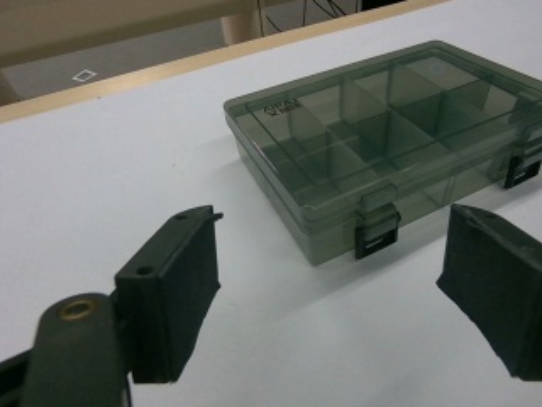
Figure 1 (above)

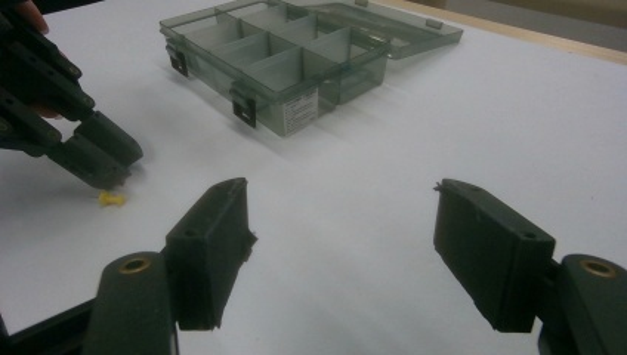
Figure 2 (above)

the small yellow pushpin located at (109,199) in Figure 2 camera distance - 21 cm.
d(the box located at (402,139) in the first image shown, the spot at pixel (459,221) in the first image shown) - 17 cm.
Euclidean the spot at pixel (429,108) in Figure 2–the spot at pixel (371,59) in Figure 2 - 7 cm.
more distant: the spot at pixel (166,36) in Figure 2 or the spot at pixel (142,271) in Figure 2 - The spot at pixel (166,36) in Figure 2.
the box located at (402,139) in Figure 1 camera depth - 25 cm.
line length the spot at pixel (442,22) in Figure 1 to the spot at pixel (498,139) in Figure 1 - 35 cm.
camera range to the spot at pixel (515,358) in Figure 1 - 7 cm.
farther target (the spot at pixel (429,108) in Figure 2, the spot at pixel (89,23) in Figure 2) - The spot at pixel (89,23) in Figure 2.
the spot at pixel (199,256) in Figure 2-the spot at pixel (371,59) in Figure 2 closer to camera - The spot at pixel (199,256) in Figure 2.
